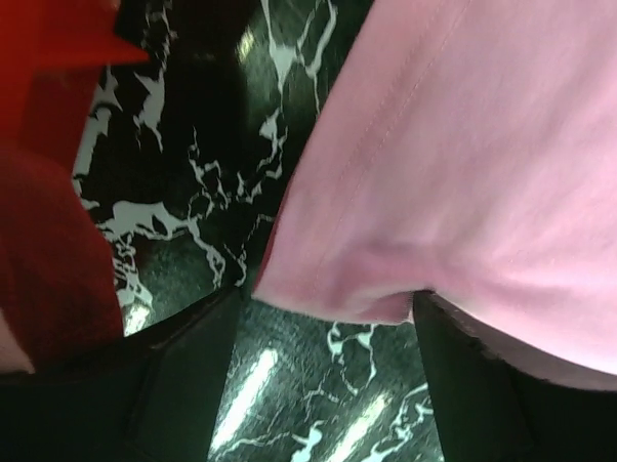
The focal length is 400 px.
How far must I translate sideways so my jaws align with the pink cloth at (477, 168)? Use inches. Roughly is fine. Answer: right: 2
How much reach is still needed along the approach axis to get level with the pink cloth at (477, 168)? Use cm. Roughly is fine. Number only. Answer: 2
